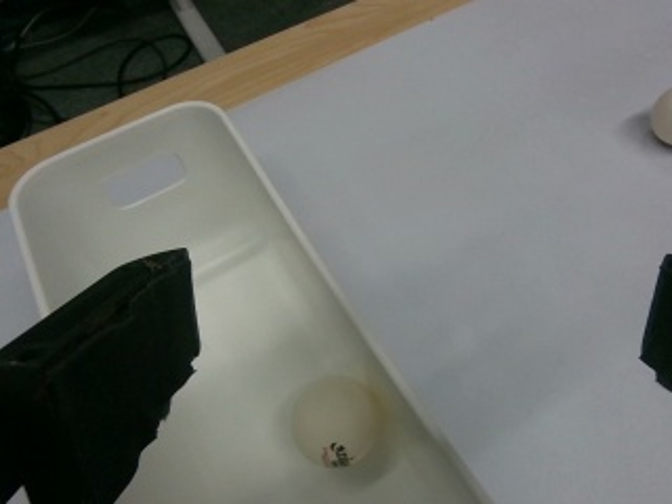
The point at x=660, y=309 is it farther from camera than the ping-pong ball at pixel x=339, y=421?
No
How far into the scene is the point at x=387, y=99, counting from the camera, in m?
0.347 m
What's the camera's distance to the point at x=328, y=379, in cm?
23.8 cm
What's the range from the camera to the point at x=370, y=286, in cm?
26.6 cm
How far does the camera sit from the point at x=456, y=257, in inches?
10.6 in
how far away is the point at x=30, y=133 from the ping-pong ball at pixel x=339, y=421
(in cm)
153.2 cm
